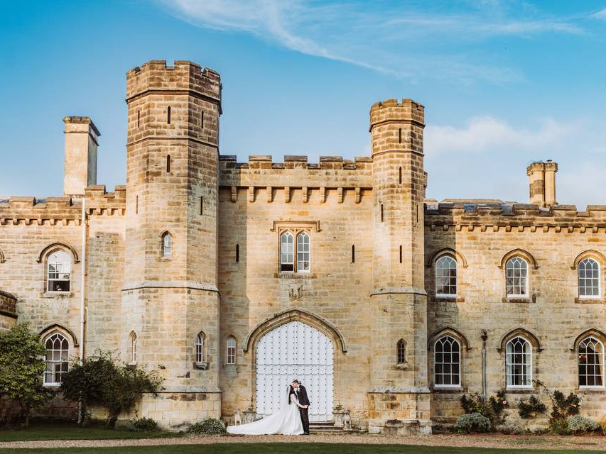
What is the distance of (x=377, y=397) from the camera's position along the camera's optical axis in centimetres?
2645

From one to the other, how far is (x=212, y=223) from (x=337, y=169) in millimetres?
4496

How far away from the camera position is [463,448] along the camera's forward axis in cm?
2157

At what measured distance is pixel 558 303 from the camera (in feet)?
95.9

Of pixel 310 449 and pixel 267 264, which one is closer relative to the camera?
pixel 310 449

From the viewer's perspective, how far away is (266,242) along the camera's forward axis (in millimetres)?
28080

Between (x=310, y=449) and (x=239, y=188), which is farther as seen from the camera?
(x=239, y=188)

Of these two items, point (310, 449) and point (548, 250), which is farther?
point (548, 250)

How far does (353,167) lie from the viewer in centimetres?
2837

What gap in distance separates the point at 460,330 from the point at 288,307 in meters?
5.71

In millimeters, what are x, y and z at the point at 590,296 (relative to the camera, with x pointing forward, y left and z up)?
(29504, -9587, -2338)

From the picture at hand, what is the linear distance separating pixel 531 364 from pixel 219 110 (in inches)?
513

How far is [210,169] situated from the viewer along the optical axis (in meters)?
27.0

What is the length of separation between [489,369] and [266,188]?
30.5 ft

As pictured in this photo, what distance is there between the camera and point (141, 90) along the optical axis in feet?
88.0

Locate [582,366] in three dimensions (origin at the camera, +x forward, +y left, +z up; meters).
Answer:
(29.08, -9.19, -4.60)

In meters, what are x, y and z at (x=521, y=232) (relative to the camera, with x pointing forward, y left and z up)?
(29.43, -7.27, -0.18)

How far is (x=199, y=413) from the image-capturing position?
25.3 m

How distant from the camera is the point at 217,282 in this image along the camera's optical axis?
2758cm

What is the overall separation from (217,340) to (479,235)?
9478mm

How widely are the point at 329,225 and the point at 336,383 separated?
197 inches
